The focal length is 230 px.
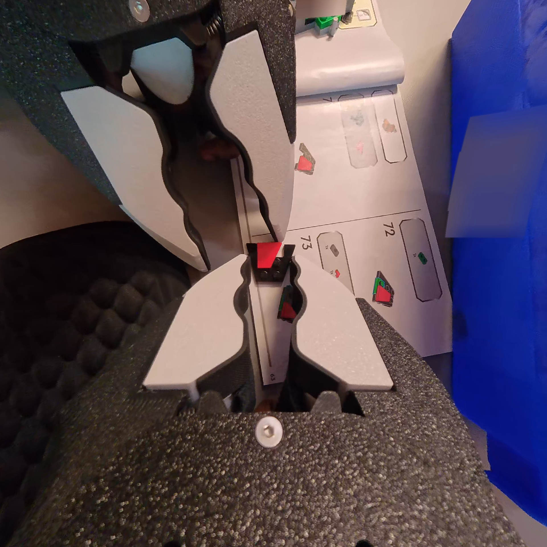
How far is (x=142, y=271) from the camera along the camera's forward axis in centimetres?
12.9

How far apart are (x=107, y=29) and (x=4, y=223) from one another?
0.15 meters

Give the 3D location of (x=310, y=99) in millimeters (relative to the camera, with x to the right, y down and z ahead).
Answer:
(27, -125, 164)

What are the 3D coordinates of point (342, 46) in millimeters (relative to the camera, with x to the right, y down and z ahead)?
(49, -162, 164)

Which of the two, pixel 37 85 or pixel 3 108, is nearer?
pixel 37 85

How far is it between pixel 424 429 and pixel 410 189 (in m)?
0.15

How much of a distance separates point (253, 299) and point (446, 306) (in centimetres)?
12.4

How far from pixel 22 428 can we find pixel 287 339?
0.470 ft

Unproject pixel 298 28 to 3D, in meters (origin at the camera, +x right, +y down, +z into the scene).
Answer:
(0.018, -0.175, 0.164)

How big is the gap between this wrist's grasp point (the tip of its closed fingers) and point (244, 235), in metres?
0.03

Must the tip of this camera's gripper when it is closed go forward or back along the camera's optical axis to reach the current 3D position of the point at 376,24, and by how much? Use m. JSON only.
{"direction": "forward", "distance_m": 0.025}

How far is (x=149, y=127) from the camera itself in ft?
0.29

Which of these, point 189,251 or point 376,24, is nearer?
point 189,251

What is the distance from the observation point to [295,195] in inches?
6.12

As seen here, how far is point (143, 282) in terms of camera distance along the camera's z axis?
0.13 m

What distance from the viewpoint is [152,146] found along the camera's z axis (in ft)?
0.31

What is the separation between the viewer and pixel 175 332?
0.257 ft

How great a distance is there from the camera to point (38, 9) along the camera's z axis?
0.07 metres

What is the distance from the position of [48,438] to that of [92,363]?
1.59 inches

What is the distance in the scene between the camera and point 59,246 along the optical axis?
13.1 cm

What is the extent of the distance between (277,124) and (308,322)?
86 millimetres

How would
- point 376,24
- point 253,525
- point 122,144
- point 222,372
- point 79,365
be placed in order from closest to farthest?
point 253,525
point 222,372
point 122,144
point 79,365
point 376,24

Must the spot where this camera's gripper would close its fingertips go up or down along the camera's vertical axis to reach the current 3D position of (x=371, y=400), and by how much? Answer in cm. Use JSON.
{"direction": "down", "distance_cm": 4.2}

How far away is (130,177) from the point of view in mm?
97

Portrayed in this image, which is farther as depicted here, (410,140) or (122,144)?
(410,140)

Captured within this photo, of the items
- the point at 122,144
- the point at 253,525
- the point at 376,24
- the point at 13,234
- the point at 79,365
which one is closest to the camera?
the point at 253,525

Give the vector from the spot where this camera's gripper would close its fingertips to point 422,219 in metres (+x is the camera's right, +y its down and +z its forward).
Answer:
(0.103, -0.028, 0.011)
